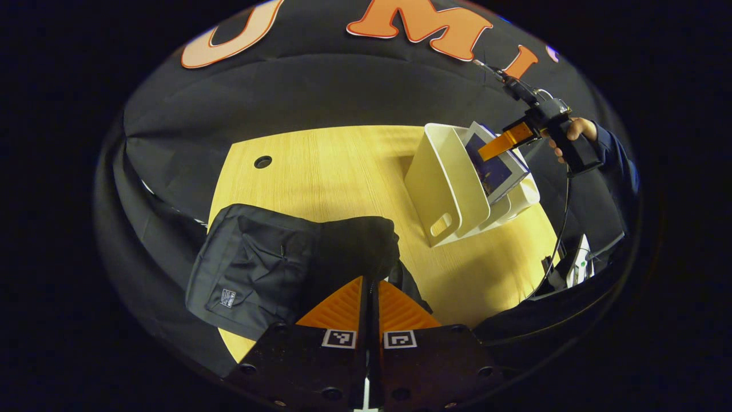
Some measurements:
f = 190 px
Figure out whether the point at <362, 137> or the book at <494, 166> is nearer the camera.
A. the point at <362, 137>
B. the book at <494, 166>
B
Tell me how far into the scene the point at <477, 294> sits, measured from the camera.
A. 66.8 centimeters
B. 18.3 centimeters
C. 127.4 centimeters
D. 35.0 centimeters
D
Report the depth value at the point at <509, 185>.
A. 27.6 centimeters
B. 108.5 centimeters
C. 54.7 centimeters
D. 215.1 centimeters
A
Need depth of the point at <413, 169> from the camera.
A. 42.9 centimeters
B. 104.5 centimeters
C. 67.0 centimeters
A
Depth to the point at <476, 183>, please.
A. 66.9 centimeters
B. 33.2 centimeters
B
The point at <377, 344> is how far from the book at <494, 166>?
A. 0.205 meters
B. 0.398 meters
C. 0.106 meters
B
